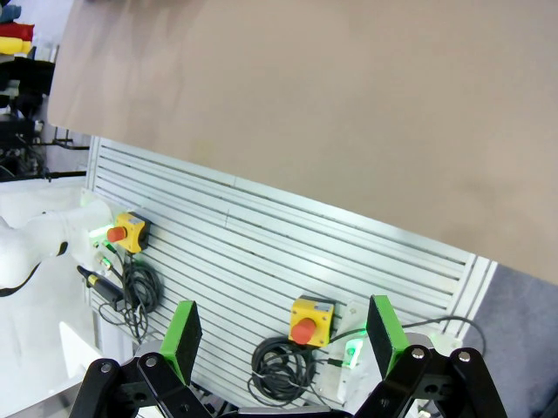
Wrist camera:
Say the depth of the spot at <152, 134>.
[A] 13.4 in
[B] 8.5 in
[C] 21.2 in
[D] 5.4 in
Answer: C
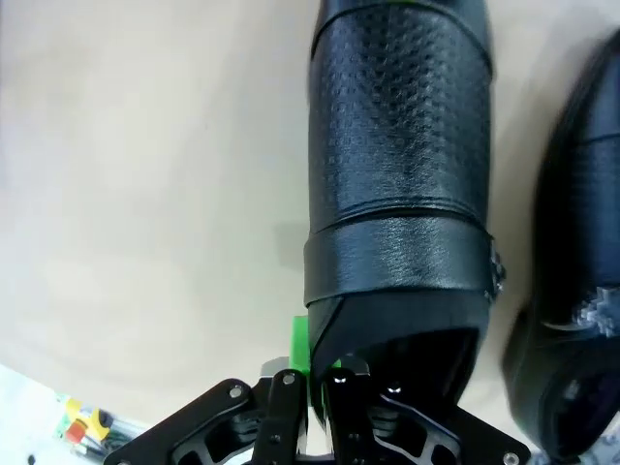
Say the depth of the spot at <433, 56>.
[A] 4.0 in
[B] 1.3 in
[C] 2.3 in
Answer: A
